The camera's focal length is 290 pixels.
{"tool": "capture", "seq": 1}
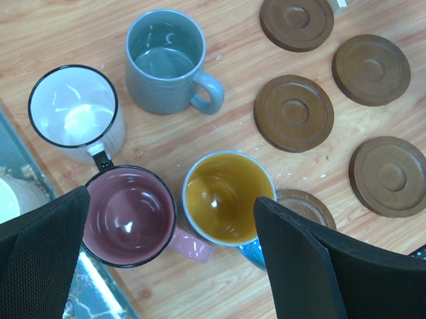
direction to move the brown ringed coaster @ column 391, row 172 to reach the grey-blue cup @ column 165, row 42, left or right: left
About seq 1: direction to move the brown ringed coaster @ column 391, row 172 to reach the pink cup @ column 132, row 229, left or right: left
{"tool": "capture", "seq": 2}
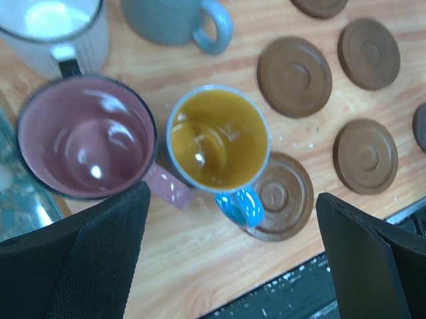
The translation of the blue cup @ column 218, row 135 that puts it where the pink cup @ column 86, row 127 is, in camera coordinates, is 133 millimeters left, 5 millimeters up and 38 millimeters back.
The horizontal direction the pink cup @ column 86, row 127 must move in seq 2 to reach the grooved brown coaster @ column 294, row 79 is right.
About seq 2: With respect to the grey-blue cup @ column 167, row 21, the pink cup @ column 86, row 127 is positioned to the left in the frame.
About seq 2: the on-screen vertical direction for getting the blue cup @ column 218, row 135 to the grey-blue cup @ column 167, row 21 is up
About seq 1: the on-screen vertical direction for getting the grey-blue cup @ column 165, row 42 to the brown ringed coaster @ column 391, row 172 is down
